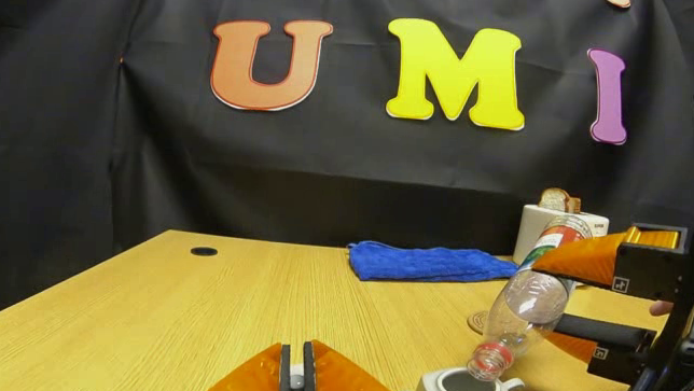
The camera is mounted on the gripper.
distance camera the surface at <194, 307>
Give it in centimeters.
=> 35.2 cm
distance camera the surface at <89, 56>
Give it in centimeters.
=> 58.0 cm
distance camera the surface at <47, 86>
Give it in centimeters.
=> 48.4 cm
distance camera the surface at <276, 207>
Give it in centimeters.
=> 74.4 cm
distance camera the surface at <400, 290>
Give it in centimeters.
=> 51.3 cm
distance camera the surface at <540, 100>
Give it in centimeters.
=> 72.0 cm
